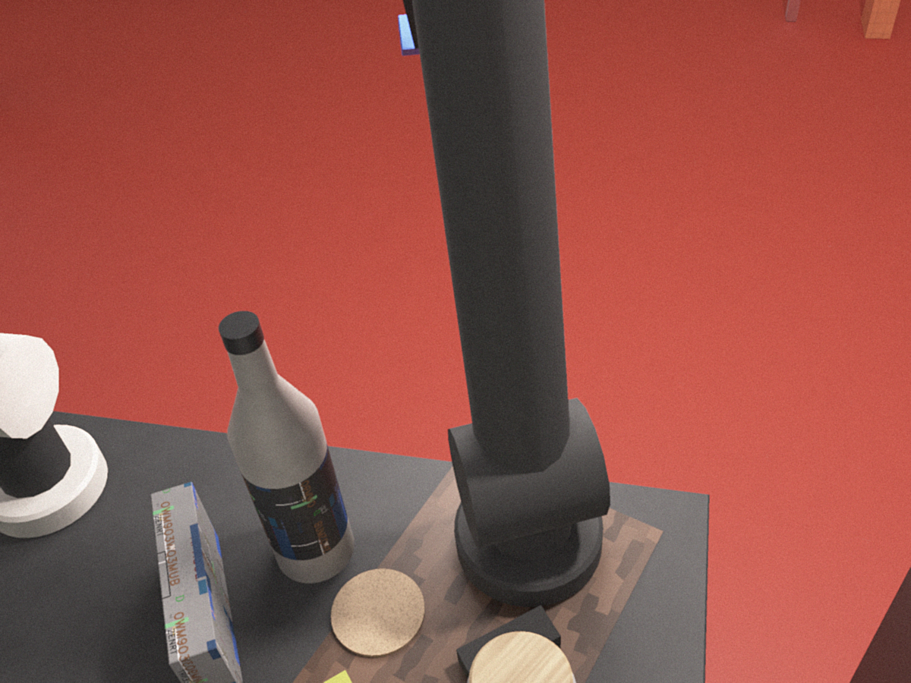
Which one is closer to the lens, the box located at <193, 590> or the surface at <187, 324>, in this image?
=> the box located at <193, 590>
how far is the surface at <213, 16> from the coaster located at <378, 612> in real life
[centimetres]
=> 300.8 cm
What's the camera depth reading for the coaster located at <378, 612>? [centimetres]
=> 81.0 cm
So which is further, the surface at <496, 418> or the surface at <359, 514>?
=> the surface at <359, 514>
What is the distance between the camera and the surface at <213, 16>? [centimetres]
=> 331.4 cm
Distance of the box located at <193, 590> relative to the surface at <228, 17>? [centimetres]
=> 297.8 cm
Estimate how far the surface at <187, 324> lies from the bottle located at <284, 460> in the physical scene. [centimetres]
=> 149.3 cm
